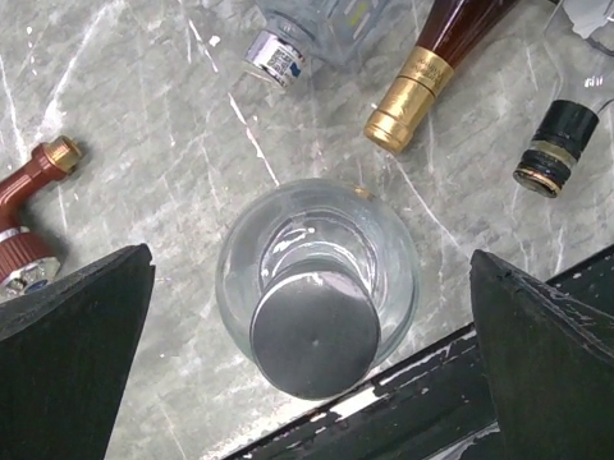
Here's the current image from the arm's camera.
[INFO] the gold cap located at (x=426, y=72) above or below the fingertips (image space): above
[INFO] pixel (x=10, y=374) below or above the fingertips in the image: below
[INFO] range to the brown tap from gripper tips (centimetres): 27
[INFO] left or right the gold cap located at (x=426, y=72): right
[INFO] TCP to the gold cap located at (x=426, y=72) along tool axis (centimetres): 19
